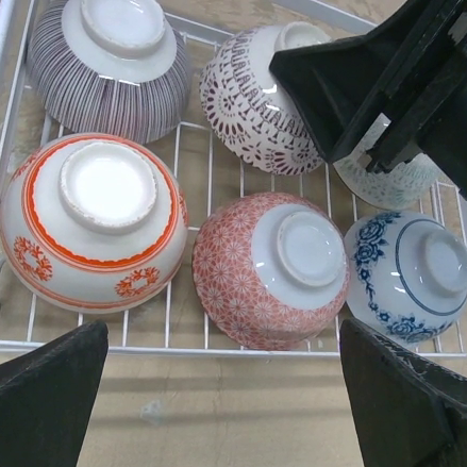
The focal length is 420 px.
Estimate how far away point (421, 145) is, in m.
0.209
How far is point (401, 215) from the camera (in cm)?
32.4
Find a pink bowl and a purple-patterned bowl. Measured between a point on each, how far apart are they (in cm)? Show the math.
Pink bowl: pixel (269, 260), depth ≈ 24.8 cm
Purple-patterned bowl: pixel (109, 66), depth ≈ 24.5 cm
Gap in the image plane ≈ 15.0 cm
Depth gap = 24.8 − 24.5 = 0.3 cm
Distance = √(gap in the image plane² + depth gap²) = √(15.0² + 0.3²) = 15.0 cm
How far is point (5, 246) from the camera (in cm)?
22.3
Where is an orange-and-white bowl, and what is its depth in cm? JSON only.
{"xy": [95, 217], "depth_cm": 20.5}
